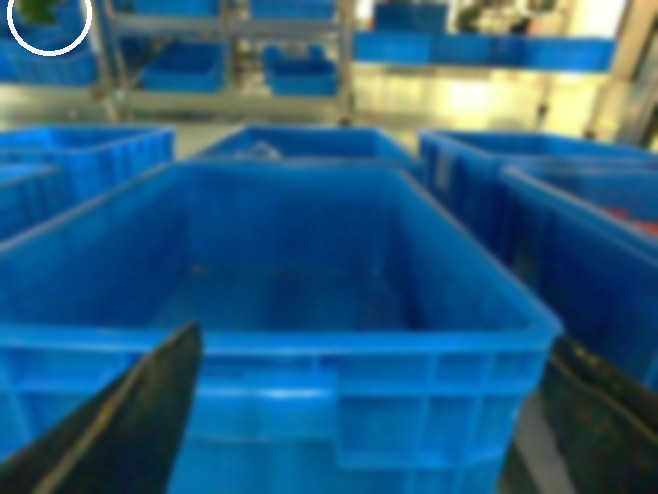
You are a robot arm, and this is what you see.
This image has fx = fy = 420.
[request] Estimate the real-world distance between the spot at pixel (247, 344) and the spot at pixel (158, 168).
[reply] 41.4 cm
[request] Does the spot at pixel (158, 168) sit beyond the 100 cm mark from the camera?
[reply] No
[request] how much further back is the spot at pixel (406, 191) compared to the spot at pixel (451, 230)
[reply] 15.9 cm
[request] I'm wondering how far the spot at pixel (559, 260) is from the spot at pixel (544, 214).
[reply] 5.4 cm
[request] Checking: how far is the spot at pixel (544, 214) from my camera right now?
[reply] 45.9 cm
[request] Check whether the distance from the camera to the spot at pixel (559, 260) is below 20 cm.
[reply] No
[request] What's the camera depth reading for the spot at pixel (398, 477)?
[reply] 21.6 cm
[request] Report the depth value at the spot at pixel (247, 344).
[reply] 16.9 cm
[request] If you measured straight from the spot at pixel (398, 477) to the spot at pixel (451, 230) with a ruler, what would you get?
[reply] 18.5 cm
